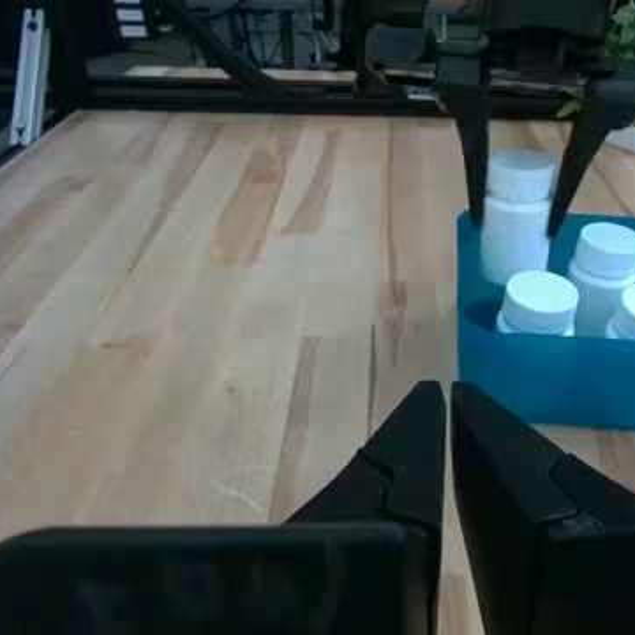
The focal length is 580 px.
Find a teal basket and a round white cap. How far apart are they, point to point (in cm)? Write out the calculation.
Teal basket: pixel (593, 381), depth ≈ 28.5 cm
Round white cap: pixel (522, 168), depth ≈ 30.0 cm
Offset in the image plane ≈ 11.4 cm
Depth offset = 30.0 - 28.5 = 1.5 cm
Distance = √(offset in the image plane² + depth offset²) = √(11.4² + 1.5²) = 11.5 cm
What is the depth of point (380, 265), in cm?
43.6
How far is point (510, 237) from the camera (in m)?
0.317
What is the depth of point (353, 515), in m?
0.060
